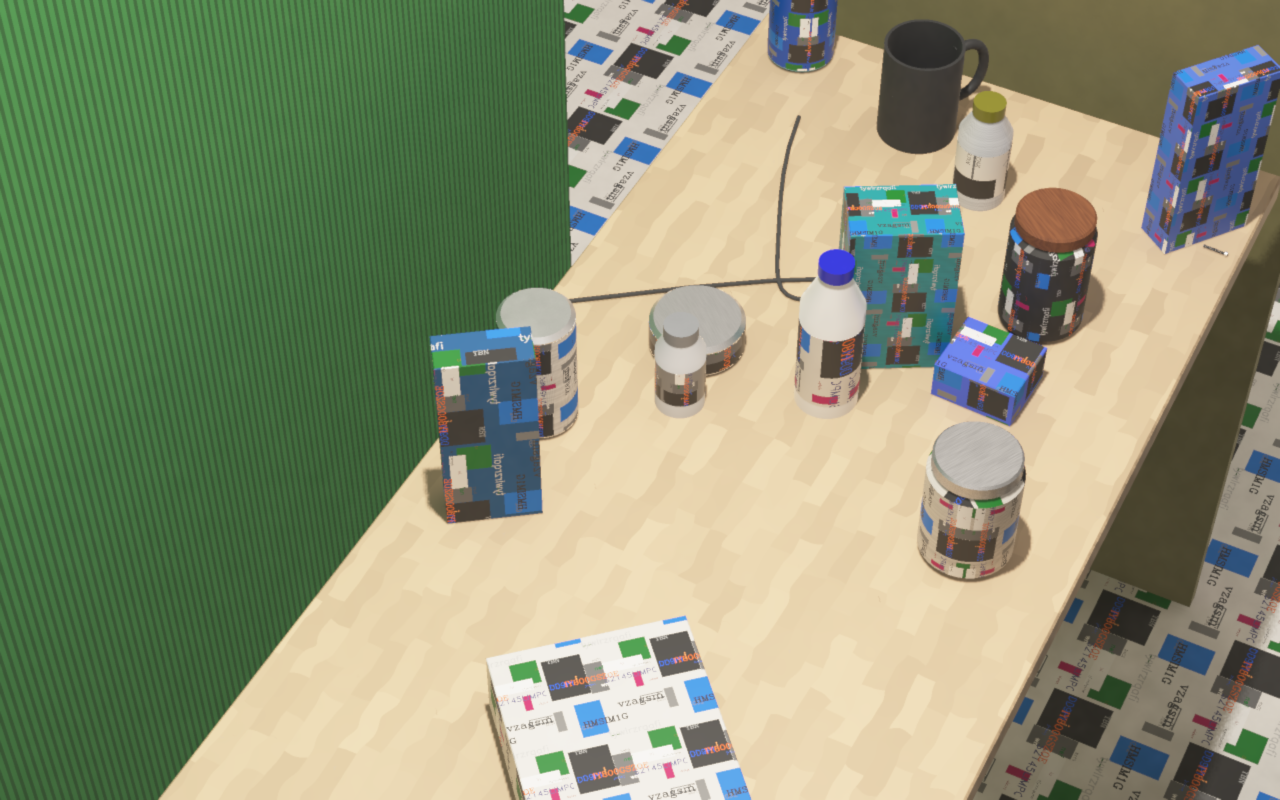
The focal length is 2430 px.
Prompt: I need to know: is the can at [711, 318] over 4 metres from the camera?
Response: No.

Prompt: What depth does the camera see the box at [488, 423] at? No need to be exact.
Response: About 1.9 metres.

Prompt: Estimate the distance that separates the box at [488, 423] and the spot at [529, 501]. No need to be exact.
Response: About 0.1 metres.

